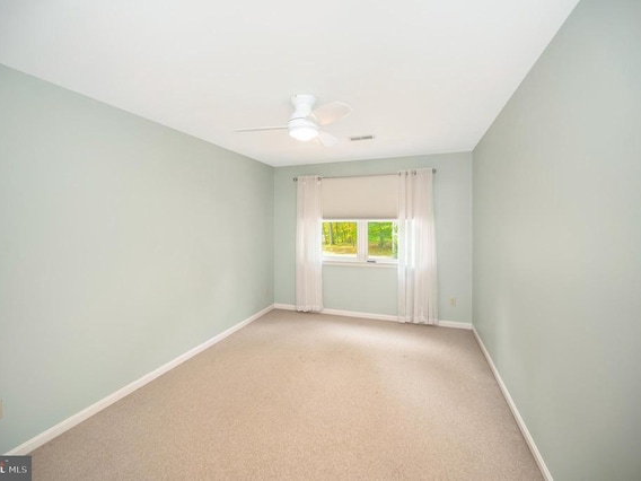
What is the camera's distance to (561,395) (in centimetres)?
153

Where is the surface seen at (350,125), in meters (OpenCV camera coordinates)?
(0.29, -1.14, 2.88)

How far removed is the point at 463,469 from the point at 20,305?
297 centimetres

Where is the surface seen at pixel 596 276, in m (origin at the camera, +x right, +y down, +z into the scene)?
(1.15, 0.15, 1.22)

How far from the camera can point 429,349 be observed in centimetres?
345

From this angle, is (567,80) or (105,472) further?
(105,472)

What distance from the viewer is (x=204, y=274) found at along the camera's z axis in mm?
3442

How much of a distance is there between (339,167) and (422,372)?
306cm

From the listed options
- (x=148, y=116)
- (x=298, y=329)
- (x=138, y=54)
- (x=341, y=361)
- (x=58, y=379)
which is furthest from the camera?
(x=298, y=329)

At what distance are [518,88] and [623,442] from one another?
2.10m

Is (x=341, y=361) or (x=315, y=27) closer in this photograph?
(x=315, y=27)

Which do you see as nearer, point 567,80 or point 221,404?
point 567,80

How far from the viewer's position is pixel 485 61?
1.77 meters

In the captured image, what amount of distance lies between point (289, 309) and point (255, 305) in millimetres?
670

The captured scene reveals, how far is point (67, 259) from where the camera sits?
206cm

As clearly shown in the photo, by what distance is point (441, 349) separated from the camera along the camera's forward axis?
3.45 m

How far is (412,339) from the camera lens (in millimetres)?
3745

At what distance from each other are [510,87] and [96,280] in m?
3.46

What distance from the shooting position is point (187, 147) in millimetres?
3133

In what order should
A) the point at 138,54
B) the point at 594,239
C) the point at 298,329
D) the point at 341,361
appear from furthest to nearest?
the point at 298,329 → the point at 341,361 → the point at 138,54 → the point at 594,239

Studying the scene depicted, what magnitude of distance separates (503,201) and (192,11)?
2.59 m

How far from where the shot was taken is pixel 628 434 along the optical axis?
1.05 meters

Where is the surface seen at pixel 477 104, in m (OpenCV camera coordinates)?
(1.30, -1.12, 2.41)
